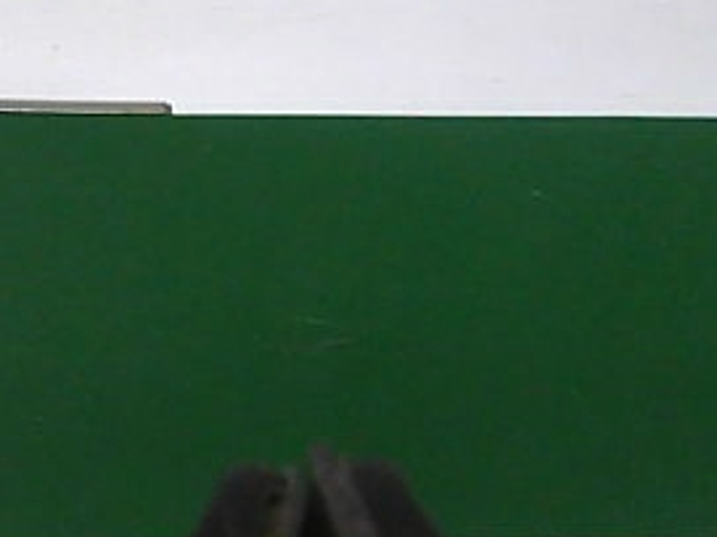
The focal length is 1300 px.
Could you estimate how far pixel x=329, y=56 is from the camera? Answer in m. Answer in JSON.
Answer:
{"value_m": 0.530}
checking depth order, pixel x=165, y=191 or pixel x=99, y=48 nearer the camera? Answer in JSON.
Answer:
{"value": "pixel x=165, y=191"}
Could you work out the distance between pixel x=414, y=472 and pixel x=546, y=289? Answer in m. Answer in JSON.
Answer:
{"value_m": 0.073}
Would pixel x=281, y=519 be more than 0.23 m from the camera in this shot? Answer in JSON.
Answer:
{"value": false}
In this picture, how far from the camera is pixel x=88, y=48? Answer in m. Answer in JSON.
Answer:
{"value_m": 0.521}
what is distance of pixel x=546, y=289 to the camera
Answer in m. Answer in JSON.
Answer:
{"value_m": 0.366}
